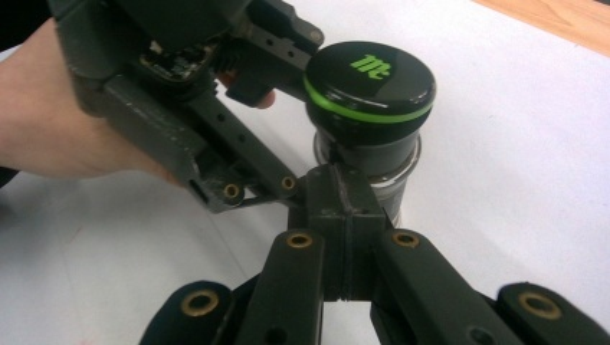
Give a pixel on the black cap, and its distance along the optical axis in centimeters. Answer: <370, 88>, 8.7 centimeters
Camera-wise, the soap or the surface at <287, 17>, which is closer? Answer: I can't see the soap here.
